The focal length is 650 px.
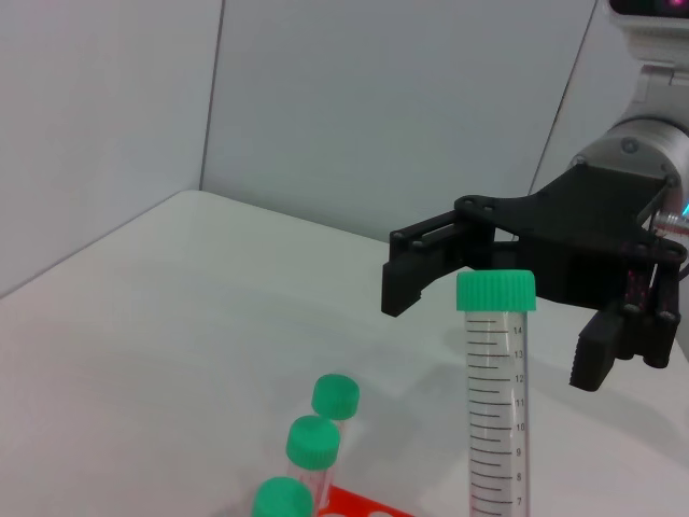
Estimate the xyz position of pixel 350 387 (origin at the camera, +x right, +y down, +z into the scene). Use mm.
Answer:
(6, 55, 289)

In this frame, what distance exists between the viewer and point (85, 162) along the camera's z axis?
21.67 inches

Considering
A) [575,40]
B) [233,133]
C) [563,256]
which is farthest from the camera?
[233,133]

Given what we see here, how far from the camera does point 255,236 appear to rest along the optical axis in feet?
2.319

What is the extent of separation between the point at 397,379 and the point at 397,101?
1.112 feet

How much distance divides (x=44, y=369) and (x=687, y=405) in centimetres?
52.7

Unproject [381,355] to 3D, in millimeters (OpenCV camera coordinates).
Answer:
(37, 78, 544)

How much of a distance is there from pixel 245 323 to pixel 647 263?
36.0 cm

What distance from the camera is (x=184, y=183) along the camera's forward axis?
2.511ft

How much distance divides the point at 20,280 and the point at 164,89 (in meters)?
0.237

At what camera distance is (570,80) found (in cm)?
68.2

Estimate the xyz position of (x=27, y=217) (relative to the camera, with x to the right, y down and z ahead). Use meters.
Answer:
(-0.233, -0.034, 0.498)

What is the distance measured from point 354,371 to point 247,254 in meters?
0.202

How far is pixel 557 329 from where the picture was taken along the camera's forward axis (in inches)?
26.19

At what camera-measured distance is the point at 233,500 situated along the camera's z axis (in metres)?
0.371

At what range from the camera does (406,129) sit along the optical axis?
2.402ft

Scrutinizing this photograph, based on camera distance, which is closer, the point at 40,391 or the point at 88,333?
the point at 40,391

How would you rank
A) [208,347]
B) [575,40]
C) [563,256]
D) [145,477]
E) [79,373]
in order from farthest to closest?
1. [575,40]
2. [208,347]
3. [79,373]
4. [145,477]
5. [563,256]

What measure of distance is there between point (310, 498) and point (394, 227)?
0.570 metres

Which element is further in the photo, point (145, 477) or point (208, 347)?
point (208, 347)

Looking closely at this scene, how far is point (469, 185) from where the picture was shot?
743 mm

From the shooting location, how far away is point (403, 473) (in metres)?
0.423

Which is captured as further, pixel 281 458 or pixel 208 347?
pixel 208 347
